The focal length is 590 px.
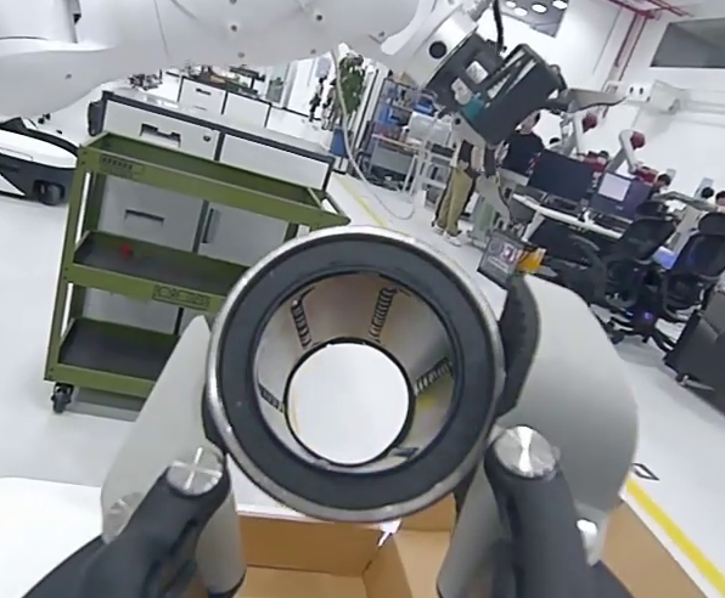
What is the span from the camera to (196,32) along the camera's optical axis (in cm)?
47.2

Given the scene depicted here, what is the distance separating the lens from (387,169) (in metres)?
6.447

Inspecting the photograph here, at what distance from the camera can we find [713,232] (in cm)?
395.0

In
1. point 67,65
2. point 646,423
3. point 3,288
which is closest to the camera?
point 67,65

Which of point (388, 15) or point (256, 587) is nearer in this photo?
point (388, 15)

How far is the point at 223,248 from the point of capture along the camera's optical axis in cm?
189.0

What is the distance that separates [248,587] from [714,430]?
11.073 ft

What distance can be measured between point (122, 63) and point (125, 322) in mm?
1632

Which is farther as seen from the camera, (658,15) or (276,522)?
(658,15)

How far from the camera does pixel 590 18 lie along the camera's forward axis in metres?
6.811

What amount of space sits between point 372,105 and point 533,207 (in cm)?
256.7

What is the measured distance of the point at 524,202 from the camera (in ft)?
15.299

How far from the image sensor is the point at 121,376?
5.500ft

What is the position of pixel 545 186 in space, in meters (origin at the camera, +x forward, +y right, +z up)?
(4.991, 1.513, 0.940)

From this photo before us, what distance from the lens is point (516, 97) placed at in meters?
0.441

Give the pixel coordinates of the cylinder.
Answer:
[357, 272]

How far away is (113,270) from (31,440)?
512mm

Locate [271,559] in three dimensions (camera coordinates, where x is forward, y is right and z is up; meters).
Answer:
(0.585, -0.096, -0.269)
